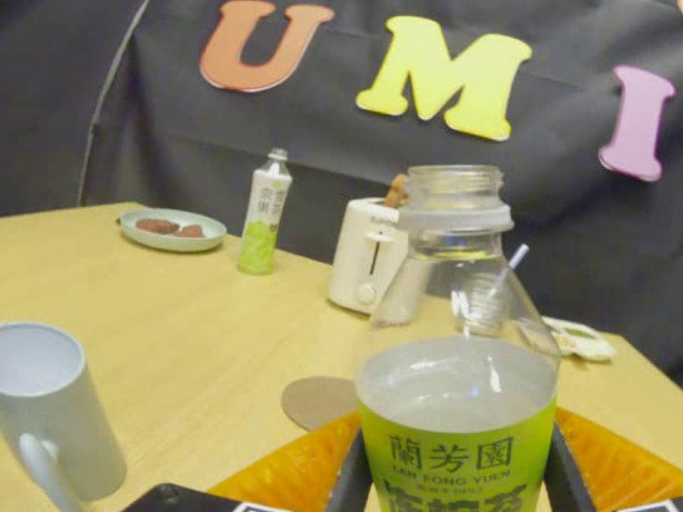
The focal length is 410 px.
Operator: Need depth of the uncapped bottle located at (457, 418) from the camera. Round it.
Robot: 9cm
Operator: Depth to the spot at pixel (500, 94), please. Round it.
Robot: 76cm
Operator: Next, the distance between the spot at pixel (535, 403) and the uncapped bottle located at (457, 418). Round it.
Robot: 2cm
Operator: the depth at the spot at pixel (639, 251)? Round it.
Robot: 69cm
Operator: How far from the camera would you say the spot at pixel (438, 495) is? Round it.
Robot: 10cm
Operator: The spot at pixel (560, 449) further away than the spot at pixel (207, 409)? Yes or no?
Robot: no
Operator: Estimate the real-world distance between the spot at pixel (438, 495) and the spot at pixel (500, 94). Round it.
Robot: 87cm
Operator: Tell me how far into the scene the spot at pixel (511, 330) sits, measured from the camera. Round it.
Robot: 10cm
